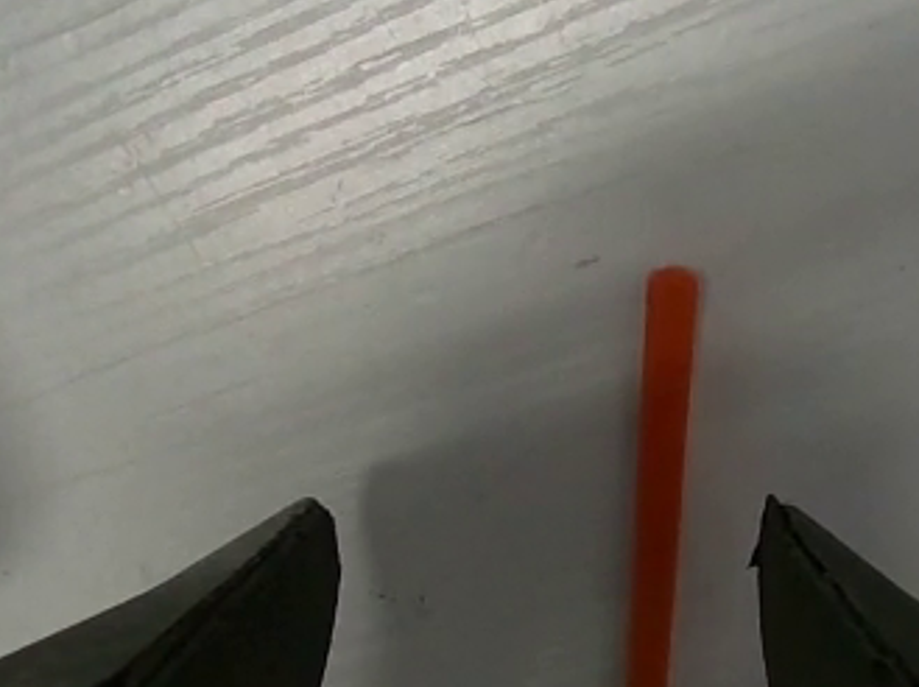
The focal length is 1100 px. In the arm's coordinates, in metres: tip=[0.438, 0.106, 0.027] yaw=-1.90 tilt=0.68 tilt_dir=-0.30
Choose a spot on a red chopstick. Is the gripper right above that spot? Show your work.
Red chopstick: pixel (652, 646)
Where the gripper would land: (552, 505)
Gap right in the picture ≈ 0.015 m
Gap up in the picture ≈ -0.022 m
Picture right, in the arm's axes = (cos(yaw), sin(yaw)) = (cos(-1.90), sin(-1.90)) = (-0.323, -0.946)
Picture up, in the arm's axes = (-sin(yaw), cos(yaw)) = (0.946, -0.323)
Move = gap right × picture right + gap up × picture up = 0.015 × (-0.323, -0.946) + (-0.022) × (0.946, -0.323) = (-0.026, -0.007) m
Goal = tip + move = (0.438, 0.106) + (-0.026, -0.007) = (0.412, 0.099) m
Length of the move = √((-0.026)² + (-0.007)²) = 0.027 m
Lined up (within 0.02 m)? 0.027 ≥ 0.02, so no
